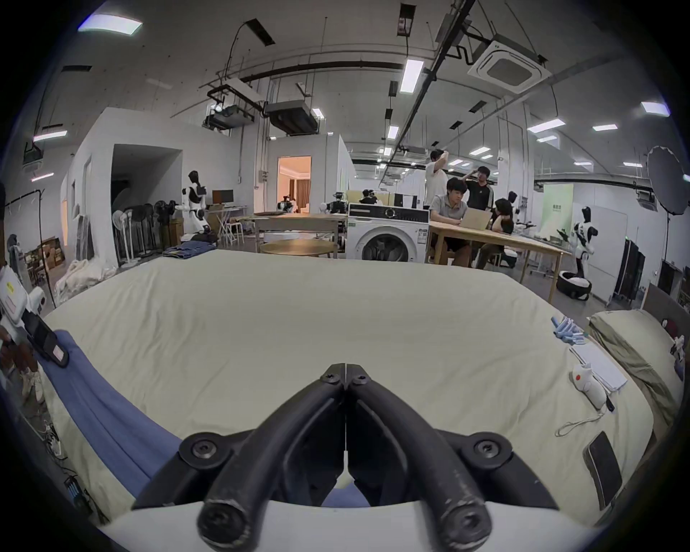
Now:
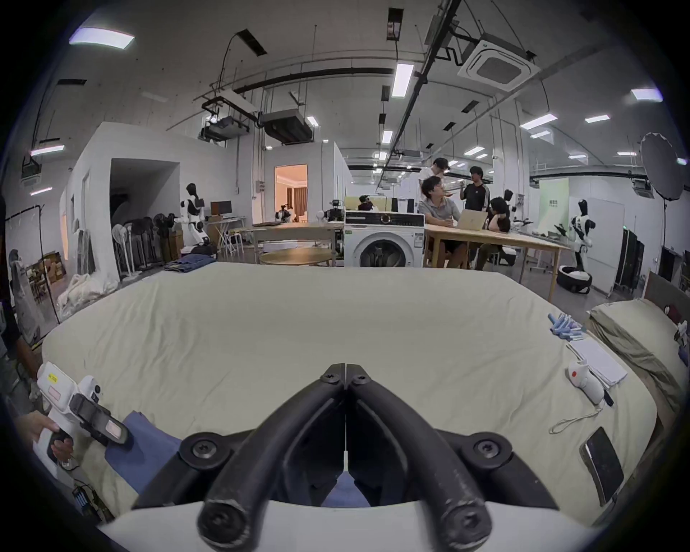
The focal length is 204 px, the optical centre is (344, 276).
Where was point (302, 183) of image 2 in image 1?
[305, 174]
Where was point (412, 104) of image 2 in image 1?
[419, 100]
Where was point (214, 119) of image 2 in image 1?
[219, 107]
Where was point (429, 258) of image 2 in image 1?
[431, 255]
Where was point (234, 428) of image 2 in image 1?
[232, 426]
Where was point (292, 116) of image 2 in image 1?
[298, 108]
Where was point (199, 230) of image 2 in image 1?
[200, 218]
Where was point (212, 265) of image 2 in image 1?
[212, 252]
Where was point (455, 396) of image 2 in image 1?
[462, 396]
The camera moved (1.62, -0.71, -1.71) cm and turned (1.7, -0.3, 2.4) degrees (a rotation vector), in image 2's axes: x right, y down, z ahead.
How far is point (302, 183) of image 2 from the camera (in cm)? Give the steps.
Same point in image 1: (305, 174)
Lens distortion: too large to triangulate
Depth by eye ~ 645.7 cm
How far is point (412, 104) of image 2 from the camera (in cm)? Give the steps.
Same point in image 1: (419, 100)
Lens distortion: too large to triangulate
Depth by eye ~ 358.6 cm
